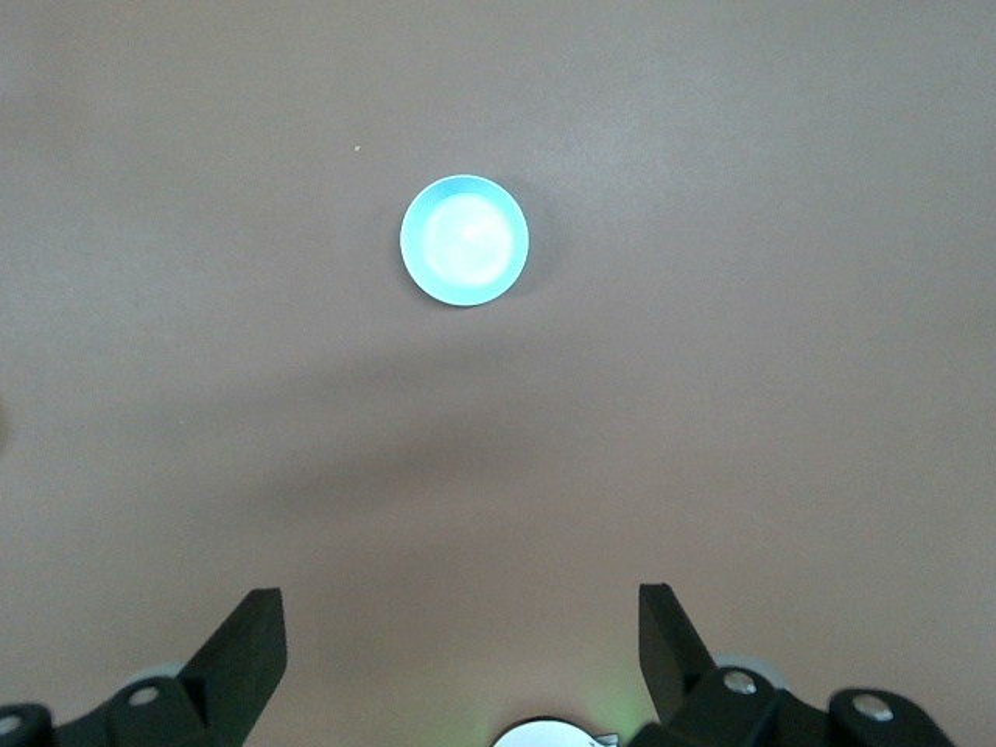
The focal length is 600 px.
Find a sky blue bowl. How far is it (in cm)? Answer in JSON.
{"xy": [462, 240], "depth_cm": 59.9}
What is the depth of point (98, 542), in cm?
67.7
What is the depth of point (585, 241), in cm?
60.4
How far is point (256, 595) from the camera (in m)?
0.143
